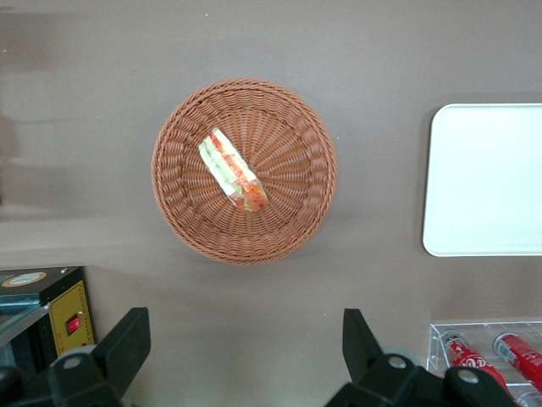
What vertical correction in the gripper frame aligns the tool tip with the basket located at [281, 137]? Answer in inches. up by 4.1 inches
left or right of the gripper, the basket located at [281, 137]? right
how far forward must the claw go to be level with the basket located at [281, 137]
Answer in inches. 16.2 inches
